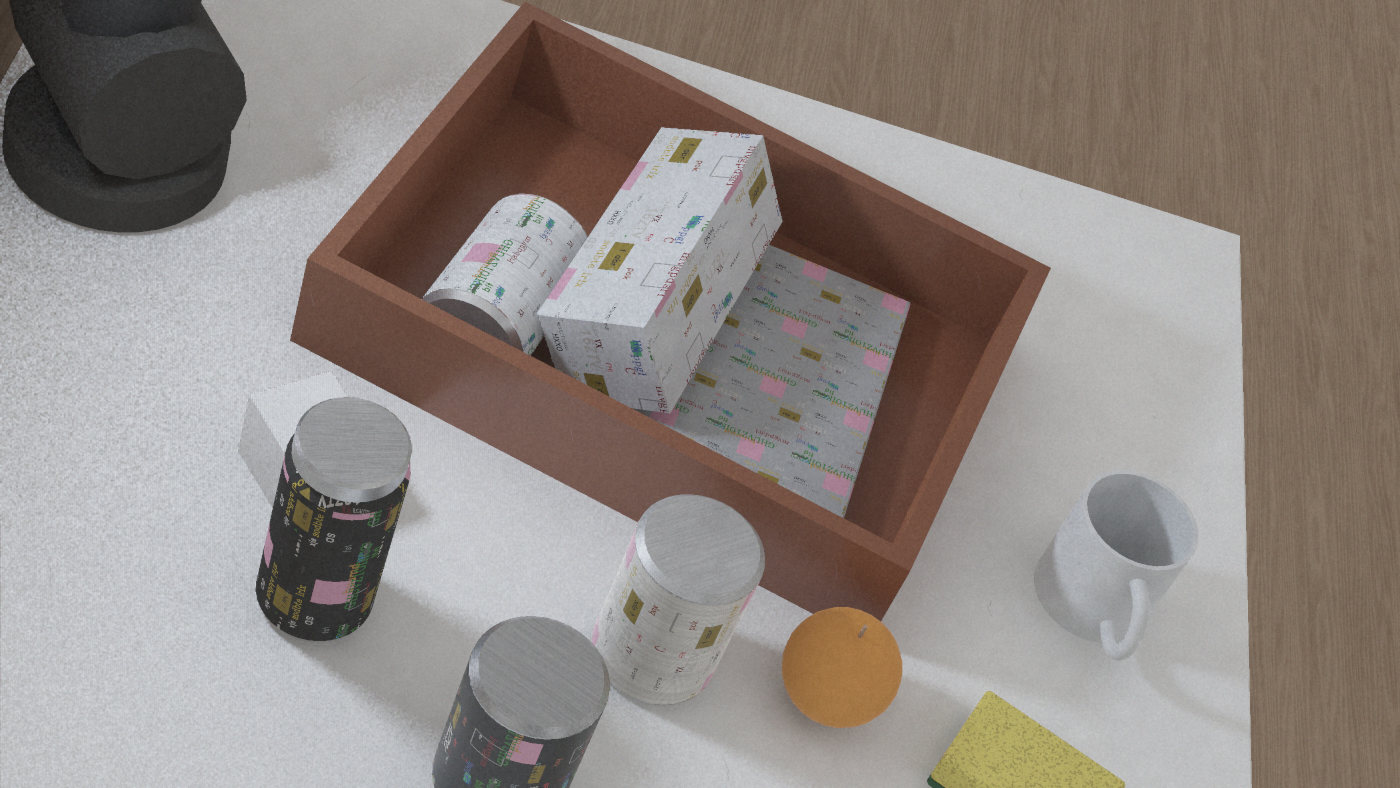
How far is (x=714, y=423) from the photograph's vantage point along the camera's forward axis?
1.44 meters

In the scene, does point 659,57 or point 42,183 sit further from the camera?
point 659,57

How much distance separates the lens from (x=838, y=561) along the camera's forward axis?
134.9 centimetres

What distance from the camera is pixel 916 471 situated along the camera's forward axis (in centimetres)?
148.2

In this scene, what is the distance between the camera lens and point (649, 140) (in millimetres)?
1583

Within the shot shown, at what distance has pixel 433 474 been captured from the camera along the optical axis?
54.20 inches

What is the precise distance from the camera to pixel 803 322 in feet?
4.97

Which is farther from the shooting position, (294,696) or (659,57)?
(659,57)

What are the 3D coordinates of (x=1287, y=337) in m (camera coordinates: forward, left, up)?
(2.669, -0.684, 0.066)

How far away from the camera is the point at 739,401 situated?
1.45 meters

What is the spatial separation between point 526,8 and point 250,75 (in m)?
0.19

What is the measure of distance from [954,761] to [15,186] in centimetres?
67.7

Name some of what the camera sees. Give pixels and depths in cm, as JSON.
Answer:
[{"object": "book", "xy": [794, 377], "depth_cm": 148.1}, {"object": "box", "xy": [663, 267], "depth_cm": 140.3}]

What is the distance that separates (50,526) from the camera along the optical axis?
50.37 inches

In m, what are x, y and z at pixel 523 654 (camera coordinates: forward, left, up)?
(1.177, 0.091, -0.134)

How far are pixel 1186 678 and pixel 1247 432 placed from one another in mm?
1160

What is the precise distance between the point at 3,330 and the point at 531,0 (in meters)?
1.41

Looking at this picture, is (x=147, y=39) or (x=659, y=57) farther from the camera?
(x=659, y=57)
